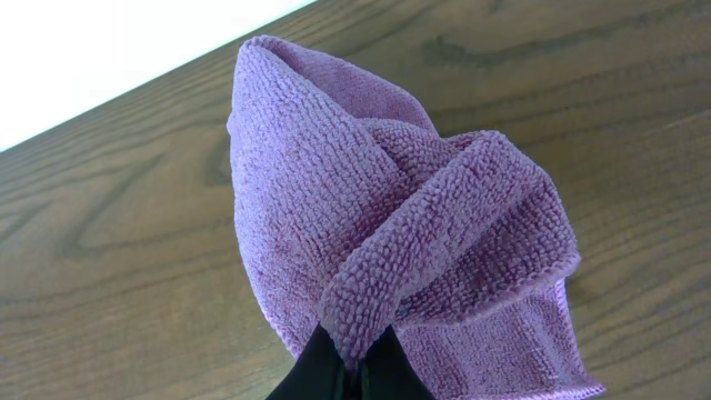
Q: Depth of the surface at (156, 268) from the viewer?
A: 25 cm
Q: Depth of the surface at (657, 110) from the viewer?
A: 18 cm
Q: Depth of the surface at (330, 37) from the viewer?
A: 24 cm
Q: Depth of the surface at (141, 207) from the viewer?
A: 26 cm
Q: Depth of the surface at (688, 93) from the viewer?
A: 18 cm
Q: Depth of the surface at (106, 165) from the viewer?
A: 28 cm
